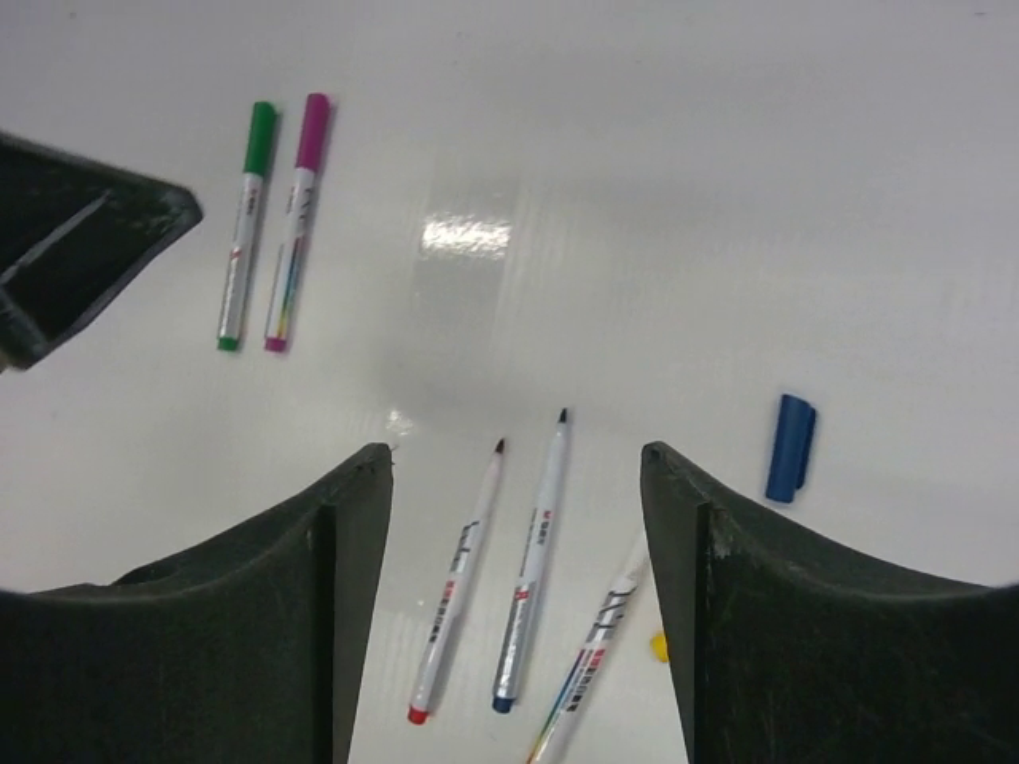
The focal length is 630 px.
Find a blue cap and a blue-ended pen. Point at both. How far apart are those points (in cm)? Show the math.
Blue cap: pixel (792, 448), depth: about 24.0 cm
Blue-ended pen: pixel (534, 557), depth: about 27.1 cm
Gap across the image: about 11.1 cm
Depth gap = 27.1 - 24.0 = 3.1 cm
Straight-line distance = sqrt(gap across the image^2 + depth gap^2) = sqrt(11.1^2 + 3.1^2) = 11.5 cm
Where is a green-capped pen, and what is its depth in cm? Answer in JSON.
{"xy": [244, 223], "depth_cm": 34.3}
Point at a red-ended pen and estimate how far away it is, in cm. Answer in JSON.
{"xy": [457, 581], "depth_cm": 28.5}
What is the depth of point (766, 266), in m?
0.26
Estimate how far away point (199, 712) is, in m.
0.06
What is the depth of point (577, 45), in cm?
29.7
